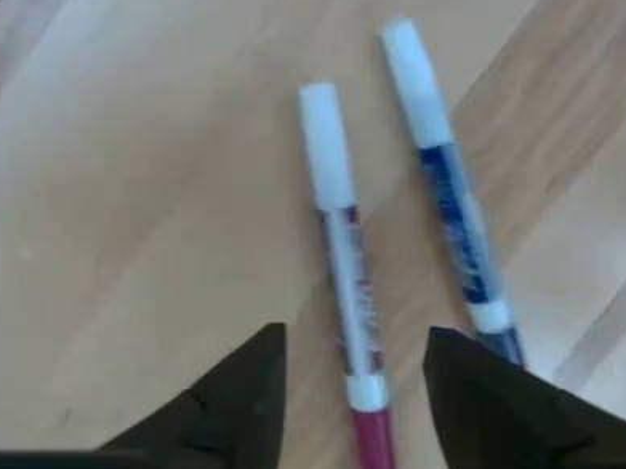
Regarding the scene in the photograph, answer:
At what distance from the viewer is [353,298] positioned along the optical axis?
0.14 metres

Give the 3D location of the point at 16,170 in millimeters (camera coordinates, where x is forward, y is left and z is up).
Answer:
(117, 67, 14)

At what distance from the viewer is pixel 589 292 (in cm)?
17.0

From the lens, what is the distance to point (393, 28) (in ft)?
0.43

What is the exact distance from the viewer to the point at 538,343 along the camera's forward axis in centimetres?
17.0

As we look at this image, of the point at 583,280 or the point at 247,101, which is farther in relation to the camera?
the point at 583,280

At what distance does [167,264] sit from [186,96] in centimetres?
4.2

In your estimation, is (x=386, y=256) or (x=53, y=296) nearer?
(x=53, y=296)

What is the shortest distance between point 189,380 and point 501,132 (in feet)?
0.36

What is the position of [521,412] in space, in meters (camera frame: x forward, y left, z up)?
(0.068, -0.028, -0.024)

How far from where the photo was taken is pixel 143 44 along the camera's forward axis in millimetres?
118

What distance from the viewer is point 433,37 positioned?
135mm

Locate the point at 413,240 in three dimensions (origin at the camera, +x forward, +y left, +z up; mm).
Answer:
(148, -29, -2)

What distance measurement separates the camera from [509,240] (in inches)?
6.17

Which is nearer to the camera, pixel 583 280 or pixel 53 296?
pixel 53 296

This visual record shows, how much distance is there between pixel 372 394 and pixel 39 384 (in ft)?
0.30

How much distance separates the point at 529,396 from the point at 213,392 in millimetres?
45

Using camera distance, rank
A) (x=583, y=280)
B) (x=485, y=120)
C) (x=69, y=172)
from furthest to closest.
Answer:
(x=583, y=280) > (x=485, y=120) > (x=69, y=172)

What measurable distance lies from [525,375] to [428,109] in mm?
77

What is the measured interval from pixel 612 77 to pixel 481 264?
0.217 feet

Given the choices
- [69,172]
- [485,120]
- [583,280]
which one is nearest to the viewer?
[69,172]

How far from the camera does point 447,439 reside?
3.64 inches

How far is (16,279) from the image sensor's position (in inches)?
4.85
